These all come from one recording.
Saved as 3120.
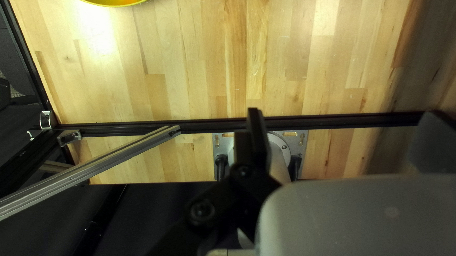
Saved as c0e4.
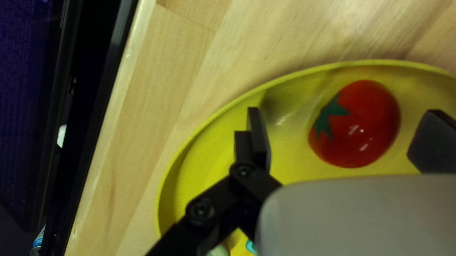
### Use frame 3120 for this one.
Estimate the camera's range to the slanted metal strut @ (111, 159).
about 416 mm

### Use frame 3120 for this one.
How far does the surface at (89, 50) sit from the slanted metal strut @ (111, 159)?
about 187 mm

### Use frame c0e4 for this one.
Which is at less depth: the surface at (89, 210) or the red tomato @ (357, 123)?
the red tomato @ (357, 123)

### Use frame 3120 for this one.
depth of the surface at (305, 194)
about 74 mm

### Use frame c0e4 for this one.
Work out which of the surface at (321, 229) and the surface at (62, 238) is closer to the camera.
the surface at (321, 229)

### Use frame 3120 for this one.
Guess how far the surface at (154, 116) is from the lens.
about 511 mm

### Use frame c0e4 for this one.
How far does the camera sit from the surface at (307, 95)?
about 167 mm

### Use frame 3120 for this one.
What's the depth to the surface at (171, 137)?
about 494 mm

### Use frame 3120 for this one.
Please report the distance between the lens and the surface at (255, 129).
about 122 mm

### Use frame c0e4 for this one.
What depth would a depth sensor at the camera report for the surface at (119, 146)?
about 188 mm

